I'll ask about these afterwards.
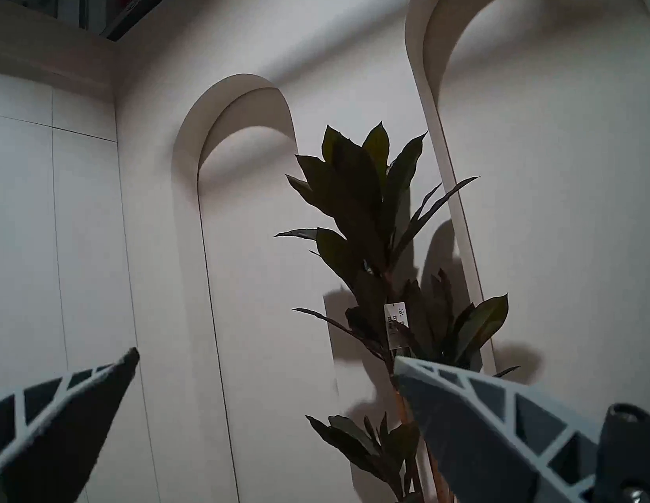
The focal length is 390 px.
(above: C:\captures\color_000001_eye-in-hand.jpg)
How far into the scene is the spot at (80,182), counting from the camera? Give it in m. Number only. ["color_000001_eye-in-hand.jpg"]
1.92
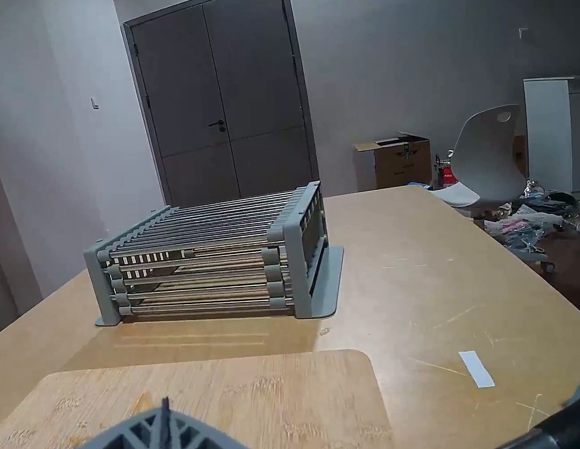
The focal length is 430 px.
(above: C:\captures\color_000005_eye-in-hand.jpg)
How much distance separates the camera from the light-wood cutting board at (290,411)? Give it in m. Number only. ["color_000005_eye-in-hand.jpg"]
0.24
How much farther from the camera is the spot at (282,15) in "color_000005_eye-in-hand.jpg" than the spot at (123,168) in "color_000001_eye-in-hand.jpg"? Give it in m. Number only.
1.88
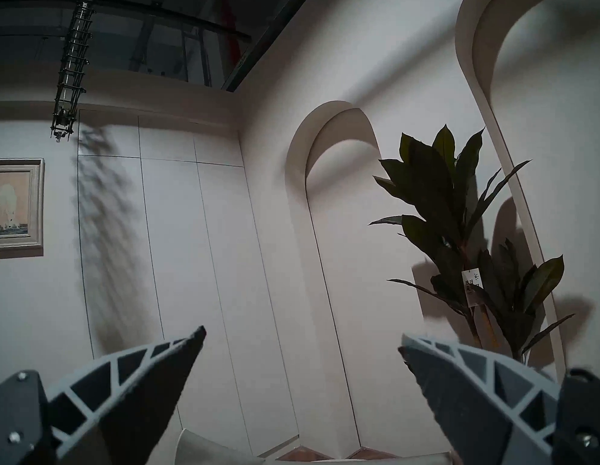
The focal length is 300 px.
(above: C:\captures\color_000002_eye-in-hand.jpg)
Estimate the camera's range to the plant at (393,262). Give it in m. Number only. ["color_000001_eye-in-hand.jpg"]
1.13
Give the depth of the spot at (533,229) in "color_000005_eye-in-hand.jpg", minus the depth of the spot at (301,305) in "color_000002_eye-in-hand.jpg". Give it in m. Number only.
0.72
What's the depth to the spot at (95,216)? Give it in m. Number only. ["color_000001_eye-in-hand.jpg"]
1.95
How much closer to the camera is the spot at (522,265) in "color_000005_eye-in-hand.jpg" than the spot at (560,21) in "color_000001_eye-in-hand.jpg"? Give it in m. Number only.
0.73
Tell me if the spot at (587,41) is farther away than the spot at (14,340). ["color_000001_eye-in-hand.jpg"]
no
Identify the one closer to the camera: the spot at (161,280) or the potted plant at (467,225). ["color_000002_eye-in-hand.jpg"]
potted plant at (467,225)
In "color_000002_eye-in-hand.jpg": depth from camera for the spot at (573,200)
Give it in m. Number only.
0.95
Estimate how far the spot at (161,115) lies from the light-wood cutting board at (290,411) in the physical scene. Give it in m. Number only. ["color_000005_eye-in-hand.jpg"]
4.39
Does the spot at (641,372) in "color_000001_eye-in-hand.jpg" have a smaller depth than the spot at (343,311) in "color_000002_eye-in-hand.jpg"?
yes
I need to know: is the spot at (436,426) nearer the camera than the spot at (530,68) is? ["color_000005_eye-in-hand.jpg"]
yes
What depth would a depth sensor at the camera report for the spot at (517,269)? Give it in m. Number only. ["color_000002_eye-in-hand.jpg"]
0.93
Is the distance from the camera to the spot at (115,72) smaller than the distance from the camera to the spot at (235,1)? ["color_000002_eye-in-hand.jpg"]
yes
